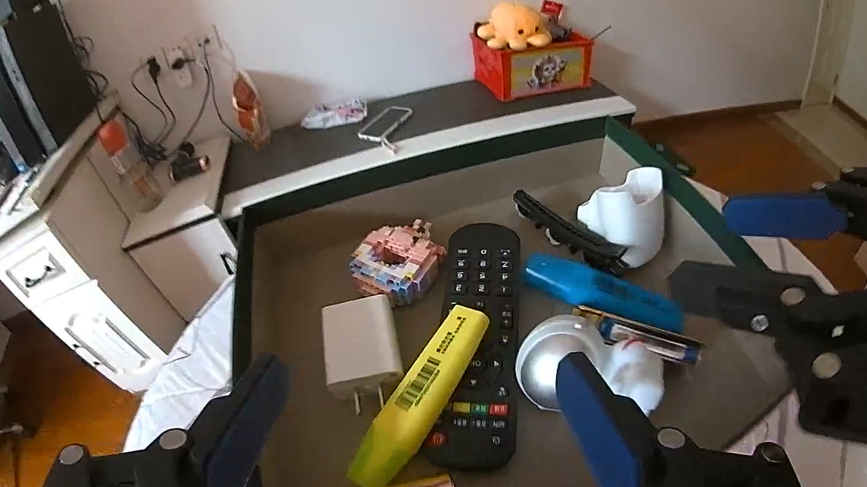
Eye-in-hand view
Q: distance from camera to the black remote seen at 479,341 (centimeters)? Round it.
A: 19 centimeters
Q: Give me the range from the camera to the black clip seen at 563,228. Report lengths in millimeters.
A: 243 millimeters
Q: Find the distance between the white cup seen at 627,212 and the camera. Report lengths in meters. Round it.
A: 0.20 meters
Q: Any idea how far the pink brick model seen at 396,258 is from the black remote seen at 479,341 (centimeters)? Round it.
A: 8 centimeters
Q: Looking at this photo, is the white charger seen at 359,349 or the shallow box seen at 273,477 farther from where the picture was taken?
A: the white charger
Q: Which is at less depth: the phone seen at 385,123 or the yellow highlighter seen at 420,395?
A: the yellow highlighter
